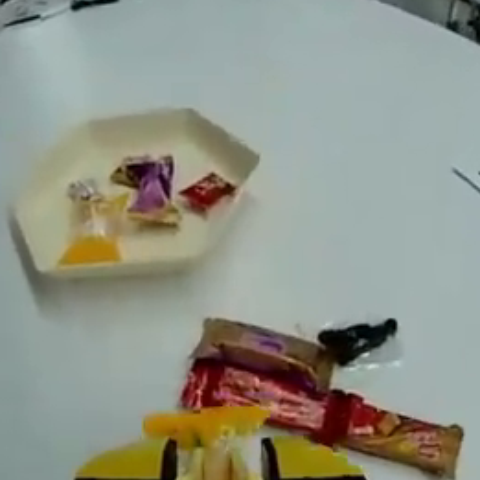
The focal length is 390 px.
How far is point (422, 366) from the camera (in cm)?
23.1
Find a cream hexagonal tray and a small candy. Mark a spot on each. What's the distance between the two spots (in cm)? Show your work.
Cream hexagonal tray: pixel (89, 149), depth ≈ 37.0 cm
Small candy: pixel (212, 190), depth ≈ 31.7 cm
Difference across the image ≈ 14.1 cm
Depth difference = 37.0 - 31.7 = 5.3 cm
Total distance = √(difference across the image² + depth difference²) = √(14.1² + 5.3²) = 15.1 cm
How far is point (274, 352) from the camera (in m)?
0.220
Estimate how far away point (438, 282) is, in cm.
27.1
